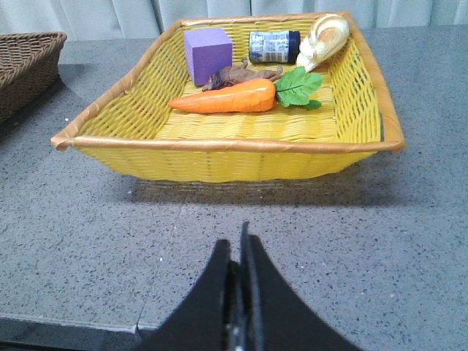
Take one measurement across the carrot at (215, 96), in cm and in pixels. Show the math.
Physical size ≈ 13.5 cm
Edges: (173, 99), (275, 94)
Size in the image = √((275 - 173)² + (99 - 94)²) = 102 px
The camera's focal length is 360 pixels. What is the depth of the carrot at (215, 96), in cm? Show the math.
Depth = focal length × physical size / size in the image = 360 × 13.5 / 102 = 47.6 cm
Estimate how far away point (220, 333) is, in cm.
6.7
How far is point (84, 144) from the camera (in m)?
0.303
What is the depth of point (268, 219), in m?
0.326
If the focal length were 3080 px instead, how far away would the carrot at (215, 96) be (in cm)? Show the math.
Depth = focal length × physical size / size in the image = 3080 × 13.5 / 102 = 407.6 cm
